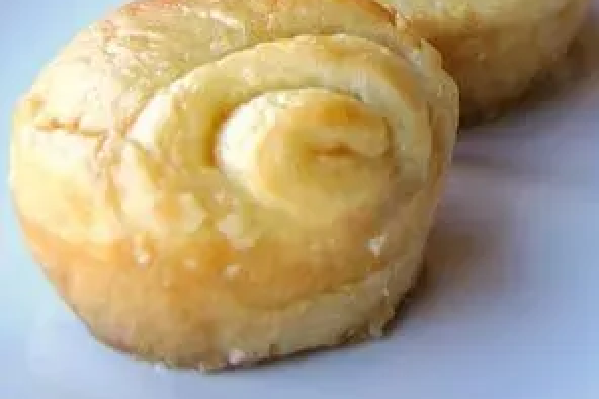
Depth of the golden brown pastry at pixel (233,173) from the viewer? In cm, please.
41.1cm
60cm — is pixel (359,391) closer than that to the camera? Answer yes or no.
Yes
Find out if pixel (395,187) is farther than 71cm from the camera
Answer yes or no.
No
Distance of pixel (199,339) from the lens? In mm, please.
410mm
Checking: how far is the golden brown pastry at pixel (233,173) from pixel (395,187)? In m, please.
0.025m
